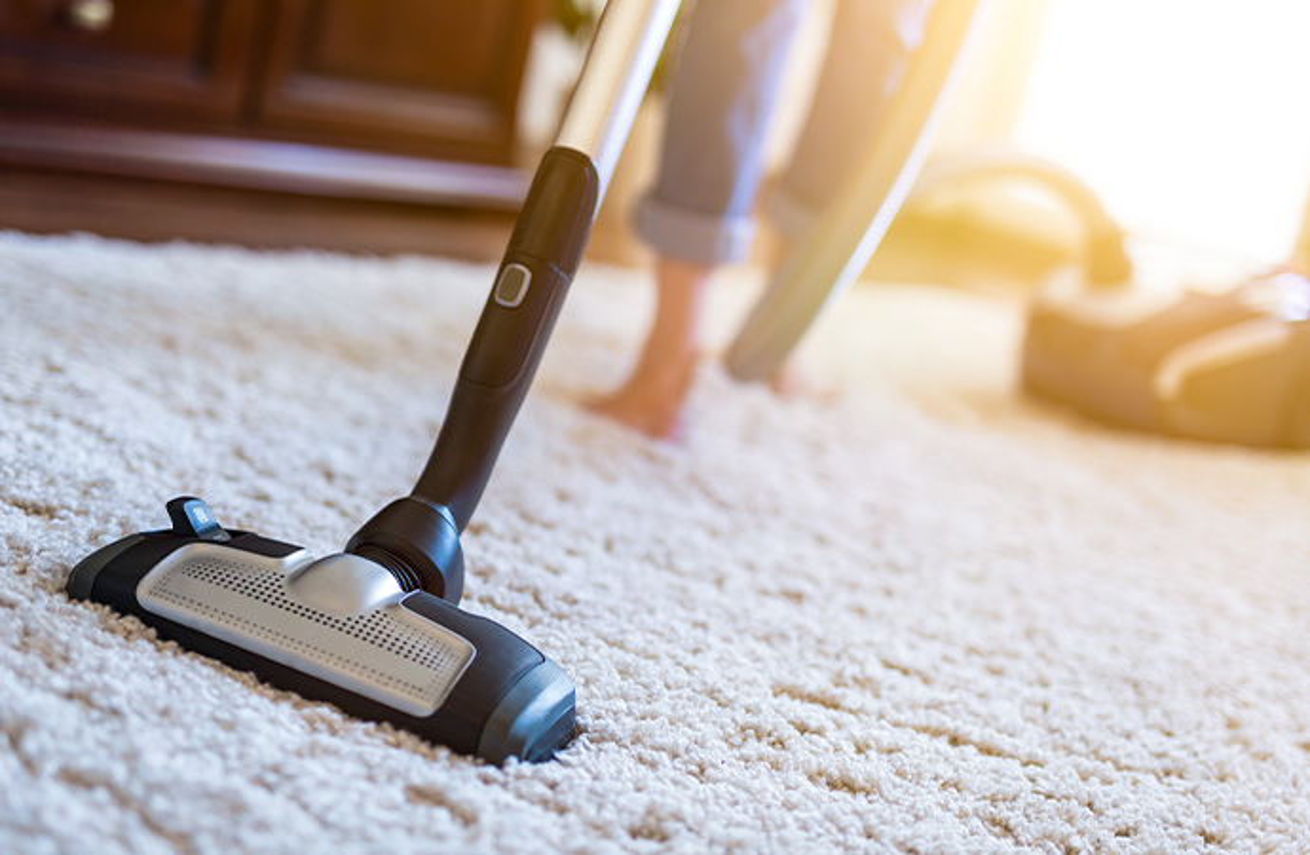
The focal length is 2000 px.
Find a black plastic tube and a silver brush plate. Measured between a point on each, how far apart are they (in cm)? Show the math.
Black plastic tube: pixel (511, 329), depth ≈ 108.6 cm
Silver brush plate: pixel (312, 620), depth ≈ 99.2 cm
Difference in the image plane ≈ 17.5 cm
Depth difference = 108.6 - 99.2 = 9.4 cm
Total distance = sqrt(difference in the image plane^2 + depth difference^2) = sqrt(17.5^2 + 9.4^2) = 19.9 cm
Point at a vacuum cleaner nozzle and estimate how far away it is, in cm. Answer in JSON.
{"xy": [338, 633], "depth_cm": 98.7}
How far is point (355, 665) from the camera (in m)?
0.979
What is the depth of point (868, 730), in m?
1.107
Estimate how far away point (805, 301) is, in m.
1.388
